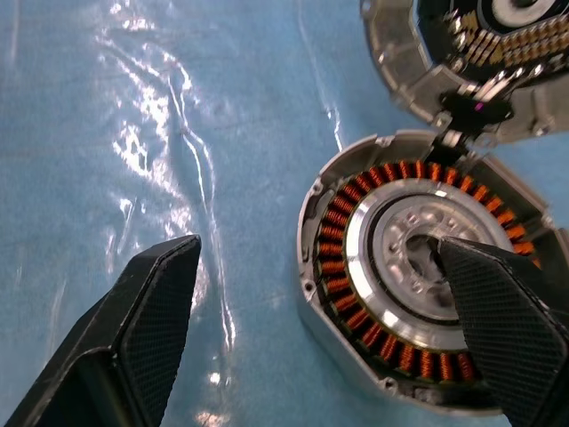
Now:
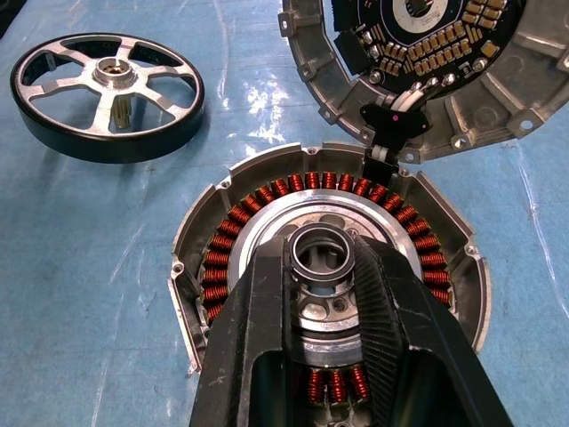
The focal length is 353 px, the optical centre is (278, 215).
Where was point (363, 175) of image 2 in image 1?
[427, 159]
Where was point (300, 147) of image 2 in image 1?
[374, 140]
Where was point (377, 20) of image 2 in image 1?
[473, 7]
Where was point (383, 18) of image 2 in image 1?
[481, 5]
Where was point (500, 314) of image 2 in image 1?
hidden
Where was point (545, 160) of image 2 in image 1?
hidden
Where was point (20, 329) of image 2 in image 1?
hidden
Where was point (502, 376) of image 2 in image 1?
hidden
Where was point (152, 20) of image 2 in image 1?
out of view
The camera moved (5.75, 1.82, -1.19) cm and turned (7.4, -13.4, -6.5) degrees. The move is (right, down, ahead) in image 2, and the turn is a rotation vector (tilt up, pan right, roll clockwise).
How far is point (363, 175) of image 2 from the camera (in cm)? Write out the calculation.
Same point in image 1: (427, 159)
Lens distortion: small
With the camera's turn undone = (427, 159) rotated by (-7.4, 13.4, 6.5) degrees = (539, 225)
Disparity in x = 539 - 363 = 176 px
Pixels from centre = 539 - 278 = 261 px
Depth = (focal length * move right - pixels from centre * move ahead) / disparity = (353 * 5.75 - 261 * (-1.19)) / 176 = (2029.75 - (-310.59)) / 176 = 2340.34 / 176 = 13.3 cm
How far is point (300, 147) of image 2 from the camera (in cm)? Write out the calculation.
Same point in image 1: (374, 140)
Lens distortion: small
With the camera's turn undone = (374, 140) rotated by (-7.4, 13.4, 6.5) degrees = (474, 199)
Disparity in x = 474 - 300 = 174 px
Pixels from centre = 474 - 278 = 196 px
Depth = (focal length * move right - pixels from centre * move ahead) / disparity = (353 * 5.75 - 196 * (-1.19)) / 174 = (2029.75 - (-233.24)) / 174 = 2262.99 / 174 = 13.0 cm
